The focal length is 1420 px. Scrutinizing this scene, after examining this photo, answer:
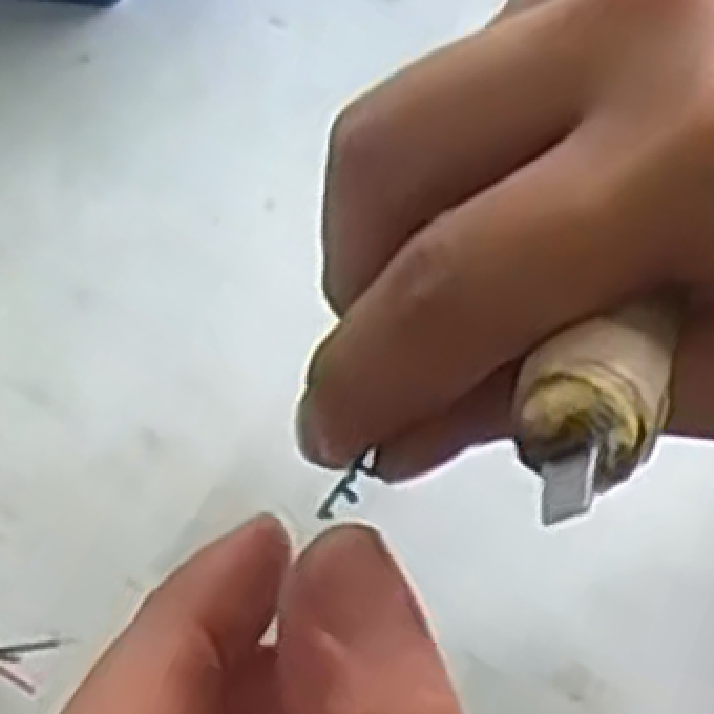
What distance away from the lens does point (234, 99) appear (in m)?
0.404

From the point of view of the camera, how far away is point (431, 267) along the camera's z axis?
19.2 cm

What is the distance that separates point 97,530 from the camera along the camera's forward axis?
1.114ft

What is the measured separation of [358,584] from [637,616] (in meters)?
0.142

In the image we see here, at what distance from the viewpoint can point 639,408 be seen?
18.2 cm

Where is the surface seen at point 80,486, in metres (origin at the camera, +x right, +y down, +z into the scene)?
(-0.064, 0.029, 0.346)

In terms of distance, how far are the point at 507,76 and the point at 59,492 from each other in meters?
0.187

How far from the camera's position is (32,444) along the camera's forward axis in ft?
1.156

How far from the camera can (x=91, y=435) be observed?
353mm

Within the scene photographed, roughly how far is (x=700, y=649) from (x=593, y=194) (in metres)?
0.172

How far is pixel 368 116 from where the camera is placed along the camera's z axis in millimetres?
205

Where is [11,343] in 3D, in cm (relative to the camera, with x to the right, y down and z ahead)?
(-8.5, -0.4, 36.7)

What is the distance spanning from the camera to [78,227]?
385mm

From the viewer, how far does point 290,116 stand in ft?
1.302

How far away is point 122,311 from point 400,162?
0.593ft

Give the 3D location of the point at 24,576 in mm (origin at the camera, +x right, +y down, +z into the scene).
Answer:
(-73, 47, 332)

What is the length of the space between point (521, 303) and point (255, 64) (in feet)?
0.794

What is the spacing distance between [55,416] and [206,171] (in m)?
0.080
